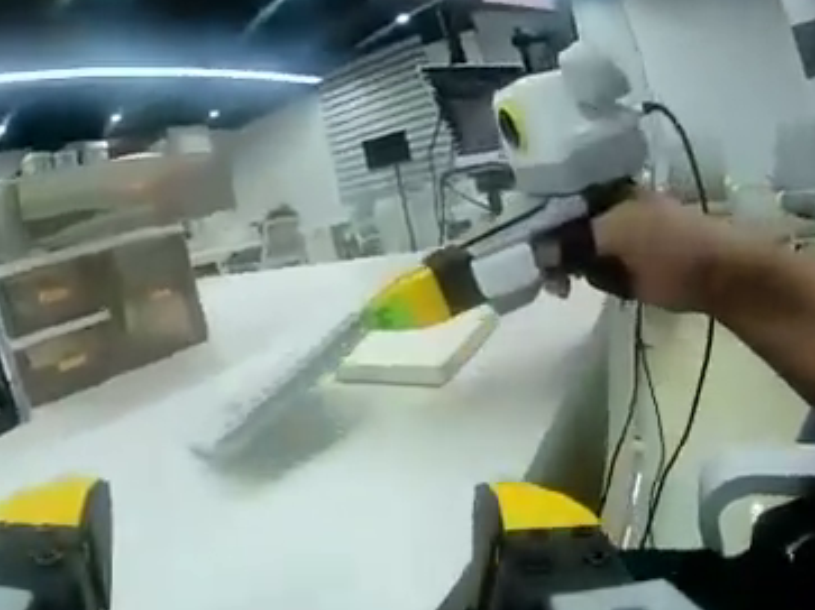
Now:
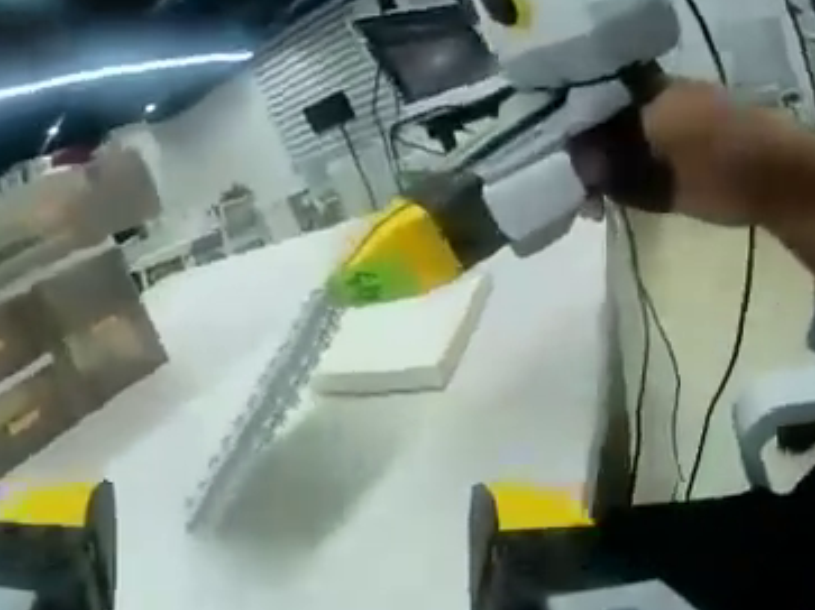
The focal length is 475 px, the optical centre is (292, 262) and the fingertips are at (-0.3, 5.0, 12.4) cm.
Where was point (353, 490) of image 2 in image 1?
[353, 449]
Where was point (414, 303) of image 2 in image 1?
[416, 333]
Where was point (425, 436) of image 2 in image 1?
[417, 419]
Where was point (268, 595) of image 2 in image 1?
[267, 524]
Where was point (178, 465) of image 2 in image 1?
[200, 423]
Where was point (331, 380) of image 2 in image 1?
[348, 371]
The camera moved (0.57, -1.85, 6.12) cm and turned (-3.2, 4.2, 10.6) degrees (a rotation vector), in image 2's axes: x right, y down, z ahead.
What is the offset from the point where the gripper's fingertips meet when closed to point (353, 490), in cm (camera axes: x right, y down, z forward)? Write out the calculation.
In image 1: (353, 449)
Lens distortion: too large to triangulate
Depth ≈ 18.4 cm
Right of the camera ≈ 2.6 cm
Down from the camera ≈ 9.7 cm
From the fingertips = (right, down, depth) - fingertips = (2.6, 9.7, 18.4) - (-0.3, 5.0, 12.4) = (2.9, 4.7, 6.0) cm
Is that point where the fingertips would close? no
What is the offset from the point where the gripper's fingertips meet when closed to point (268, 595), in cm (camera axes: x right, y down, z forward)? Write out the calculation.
In image 1: (267, 524)
Lens distortion: too large to triangulate
Depth ≈ 14.1 cm
Right of the camera ≈ -0.9 cm
Down from the camera ≈ 12.1 cm
From the fingertips = (right, down, depth) - fingertips = (-0.9, 12.1, 14.1) - (-0.3, 5.0, 12.4) = (-0.6, 7.1, 1.7) cm
Is that point where the fingertips would close? no
